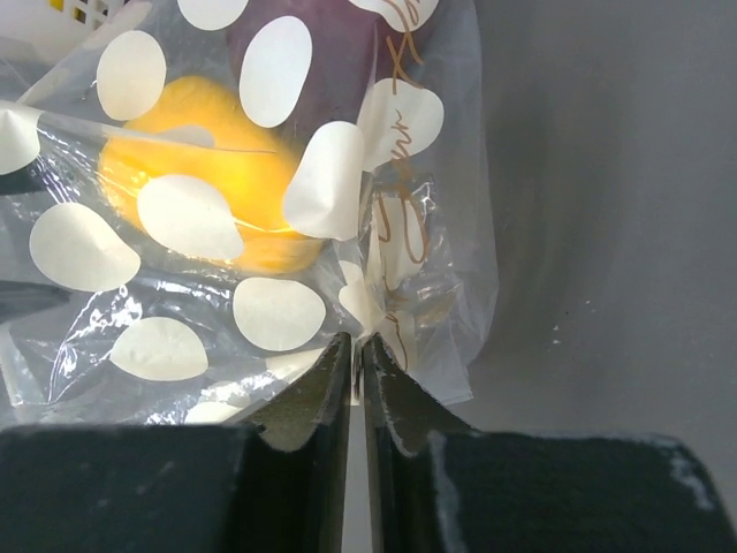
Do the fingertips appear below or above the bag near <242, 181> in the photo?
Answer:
Below.
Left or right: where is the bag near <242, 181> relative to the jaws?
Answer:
Left.
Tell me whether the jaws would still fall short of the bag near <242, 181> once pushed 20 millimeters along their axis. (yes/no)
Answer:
yes
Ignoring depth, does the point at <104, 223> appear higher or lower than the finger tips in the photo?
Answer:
Higher.
